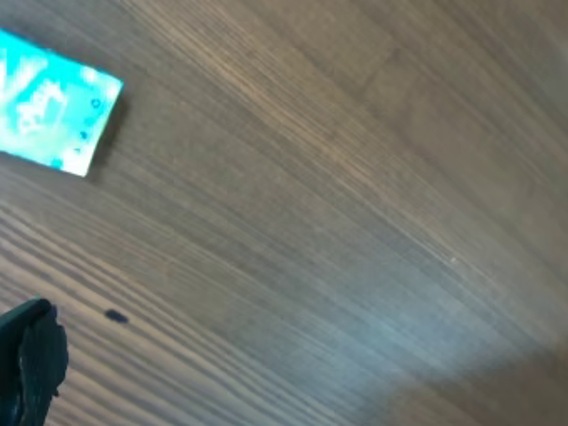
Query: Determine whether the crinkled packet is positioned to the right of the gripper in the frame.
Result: No
